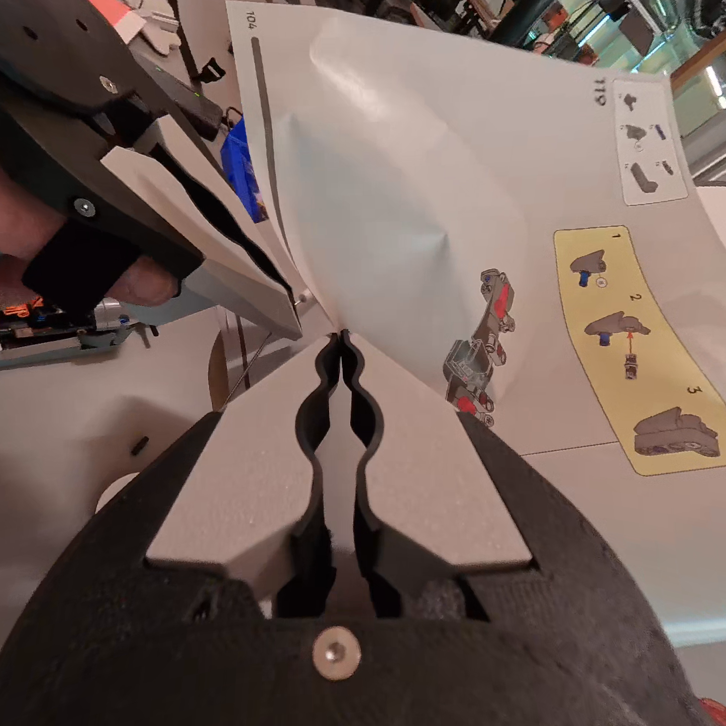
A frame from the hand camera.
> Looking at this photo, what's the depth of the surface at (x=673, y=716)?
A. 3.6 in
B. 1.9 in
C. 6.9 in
B
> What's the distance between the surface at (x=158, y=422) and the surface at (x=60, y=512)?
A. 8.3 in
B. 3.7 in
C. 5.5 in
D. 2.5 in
B
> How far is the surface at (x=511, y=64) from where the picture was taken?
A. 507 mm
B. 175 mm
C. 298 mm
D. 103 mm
B
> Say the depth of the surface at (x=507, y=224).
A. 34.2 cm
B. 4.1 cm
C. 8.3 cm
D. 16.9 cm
D
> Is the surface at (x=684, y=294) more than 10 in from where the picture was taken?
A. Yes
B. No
B
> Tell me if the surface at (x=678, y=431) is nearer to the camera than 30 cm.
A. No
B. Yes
B
